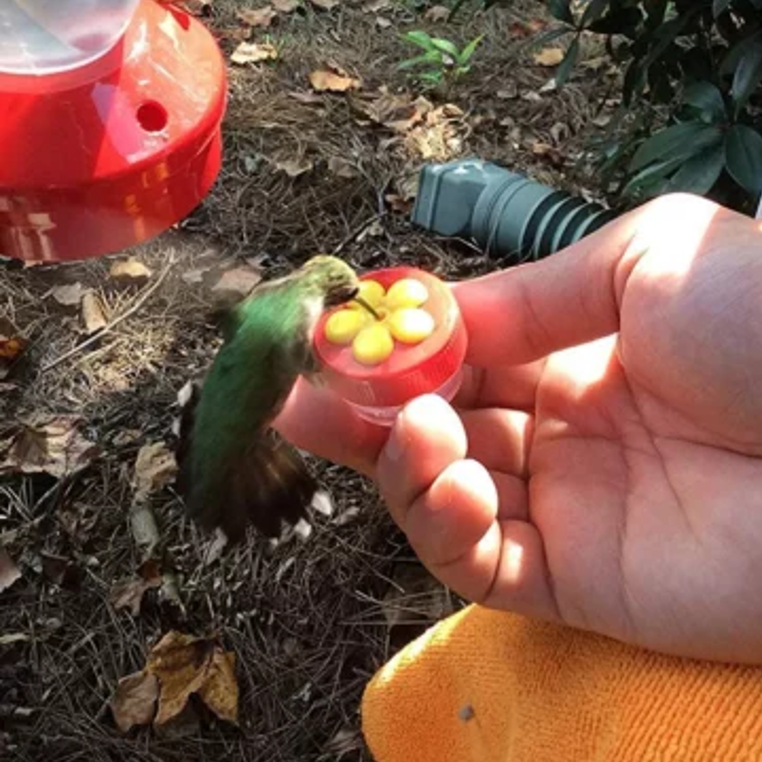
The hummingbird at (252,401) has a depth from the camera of 49.2 centimeters.
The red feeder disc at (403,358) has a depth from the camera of 46.9 centimeters.
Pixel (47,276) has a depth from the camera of 76.8 centimeters.
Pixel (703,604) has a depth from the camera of 46.3 centimeters.
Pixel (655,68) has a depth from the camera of 68.5 centimeters.
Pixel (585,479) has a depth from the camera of 51.1 centimeters.
